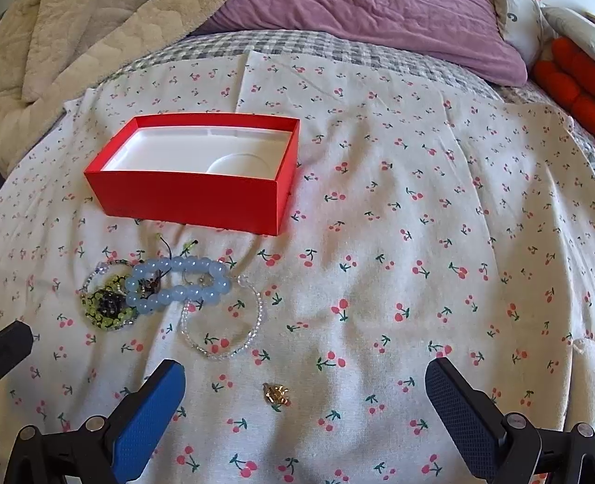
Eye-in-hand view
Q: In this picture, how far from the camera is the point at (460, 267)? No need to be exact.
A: 0.21 metres from the camera.
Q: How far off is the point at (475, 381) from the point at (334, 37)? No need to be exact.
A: approx 0.60 metres
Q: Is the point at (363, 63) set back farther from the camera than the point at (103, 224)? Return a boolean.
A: True
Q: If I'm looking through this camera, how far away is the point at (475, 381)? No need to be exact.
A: It's roughly 0.16 metres from the lens.
